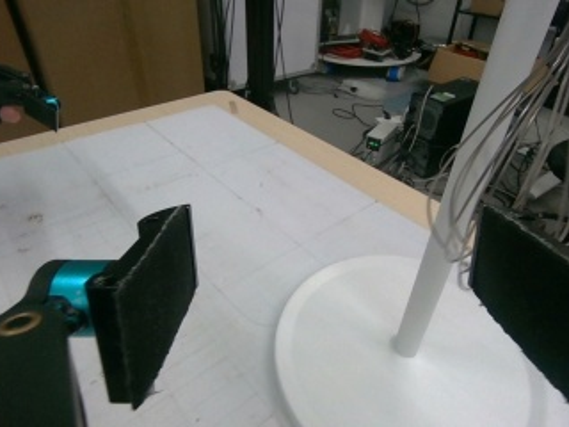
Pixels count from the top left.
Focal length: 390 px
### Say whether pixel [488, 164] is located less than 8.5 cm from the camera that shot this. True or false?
False

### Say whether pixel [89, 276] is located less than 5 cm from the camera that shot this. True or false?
False

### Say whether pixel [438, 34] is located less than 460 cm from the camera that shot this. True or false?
True

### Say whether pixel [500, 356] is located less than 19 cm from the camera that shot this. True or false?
False

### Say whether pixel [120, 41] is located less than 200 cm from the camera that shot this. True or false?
True

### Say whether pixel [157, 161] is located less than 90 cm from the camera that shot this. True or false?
True

